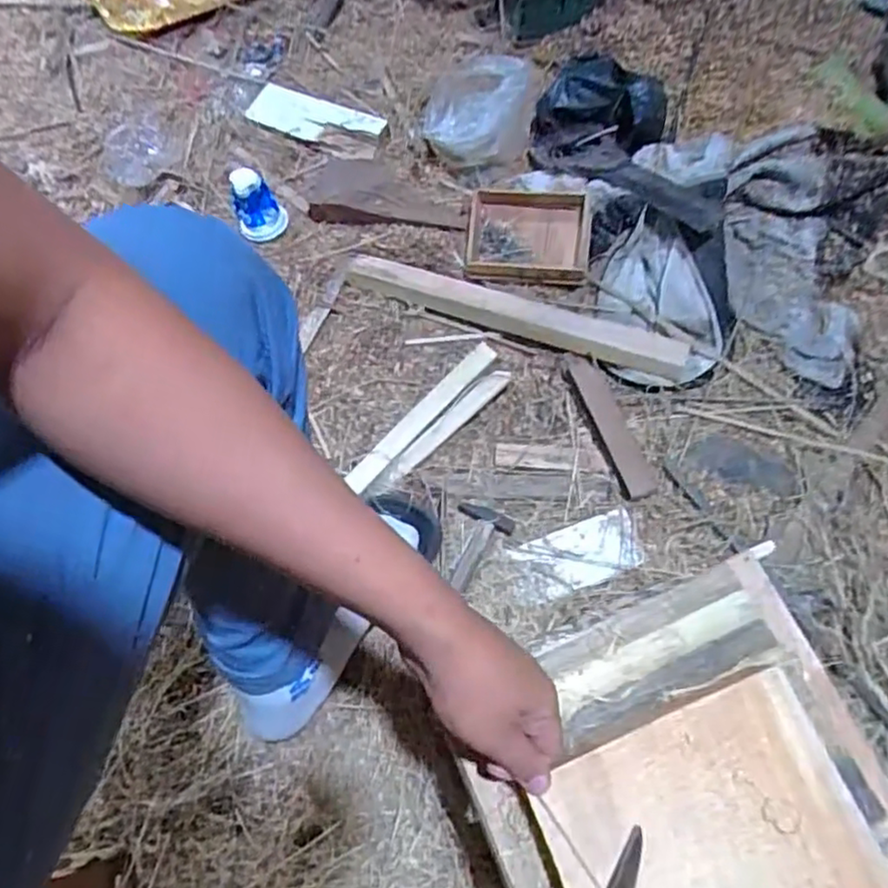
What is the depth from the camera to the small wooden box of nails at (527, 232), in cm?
89.4
